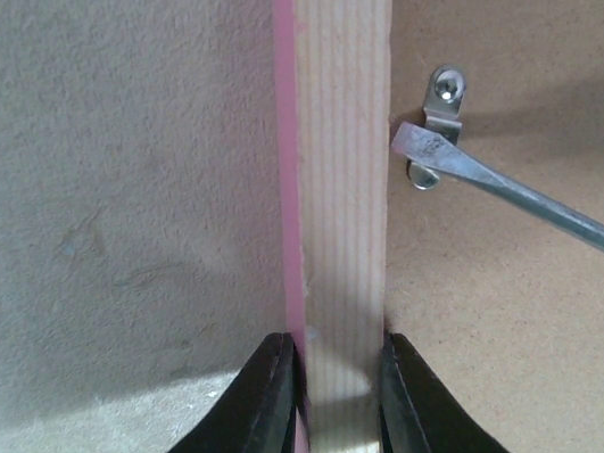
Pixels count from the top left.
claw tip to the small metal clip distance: 6.0 centimeters
